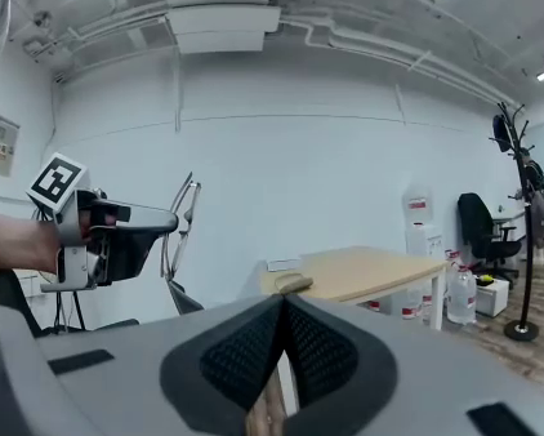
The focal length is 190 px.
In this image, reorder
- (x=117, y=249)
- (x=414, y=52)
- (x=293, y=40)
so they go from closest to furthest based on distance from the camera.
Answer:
1. (x=117, y=249)
2. (x=414, y=52)
3. (x=293, y=40)

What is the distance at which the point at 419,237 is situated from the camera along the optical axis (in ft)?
5.419

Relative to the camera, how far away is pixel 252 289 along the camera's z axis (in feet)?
5.646

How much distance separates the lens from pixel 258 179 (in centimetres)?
176.1

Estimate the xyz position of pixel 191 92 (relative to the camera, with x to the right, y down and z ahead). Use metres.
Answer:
(-0.873, -1.299, 1.747)

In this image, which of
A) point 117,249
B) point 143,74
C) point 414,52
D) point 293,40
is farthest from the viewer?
point 293,40

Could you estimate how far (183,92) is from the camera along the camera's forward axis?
68.51 inches

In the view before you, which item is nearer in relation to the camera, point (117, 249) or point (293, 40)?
point (117, 249)

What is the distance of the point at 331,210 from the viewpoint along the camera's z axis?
5.910 ft

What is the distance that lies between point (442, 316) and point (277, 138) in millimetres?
2354

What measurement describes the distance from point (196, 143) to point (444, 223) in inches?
117.04

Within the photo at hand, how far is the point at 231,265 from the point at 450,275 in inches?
76.69

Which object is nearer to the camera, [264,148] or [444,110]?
[264,148]

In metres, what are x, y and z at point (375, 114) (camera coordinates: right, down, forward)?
(1.199, -1.203, 1.890)

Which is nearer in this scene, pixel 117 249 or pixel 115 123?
pixel 117 249

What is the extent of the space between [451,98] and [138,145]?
4395 millimetres

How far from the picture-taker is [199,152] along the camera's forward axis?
1.729m

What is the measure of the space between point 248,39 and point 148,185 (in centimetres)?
170.6

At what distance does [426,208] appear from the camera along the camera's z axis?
5.304 ft

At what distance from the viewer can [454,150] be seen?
6.477 ft

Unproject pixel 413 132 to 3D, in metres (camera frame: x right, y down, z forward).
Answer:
(1.750, -1.051, 1.922)

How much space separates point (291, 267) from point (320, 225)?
64.1cm

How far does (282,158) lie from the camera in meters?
1.785
